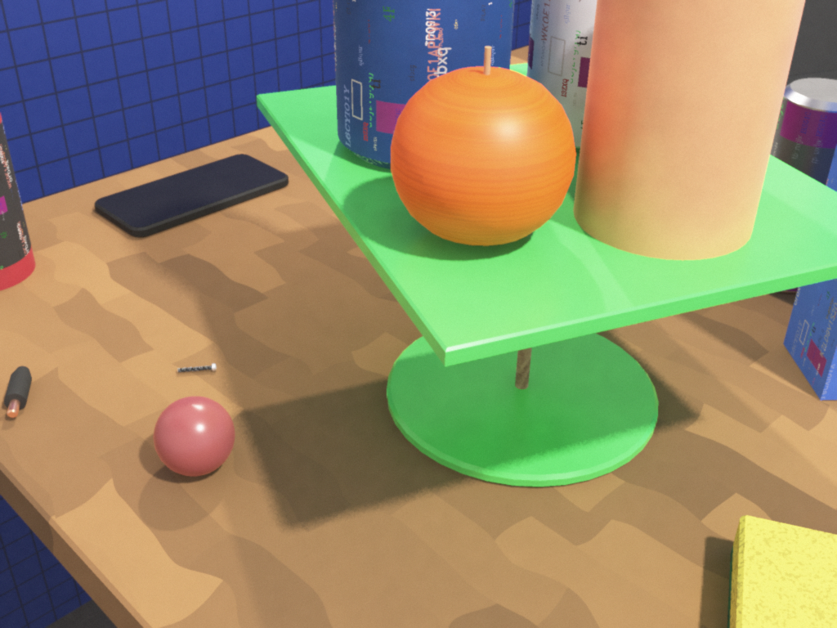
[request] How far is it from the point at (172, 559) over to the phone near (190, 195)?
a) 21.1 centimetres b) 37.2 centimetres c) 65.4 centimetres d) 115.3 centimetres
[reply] b
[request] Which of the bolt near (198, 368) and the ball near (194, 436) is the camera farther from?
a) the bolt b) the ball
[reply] a
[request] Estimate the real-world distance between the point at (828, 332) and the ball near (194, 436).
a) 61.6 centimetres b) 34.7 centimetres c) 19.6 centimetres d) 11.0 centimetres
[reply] b
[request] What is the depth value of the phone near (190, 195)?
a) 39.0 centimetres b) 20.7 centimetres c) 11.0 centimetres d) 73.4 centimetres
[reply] d
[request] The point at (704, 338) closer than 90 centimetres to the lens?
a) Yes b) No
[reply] a
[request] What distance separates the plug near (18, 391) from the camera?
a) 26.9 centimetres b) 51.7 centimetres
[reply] b
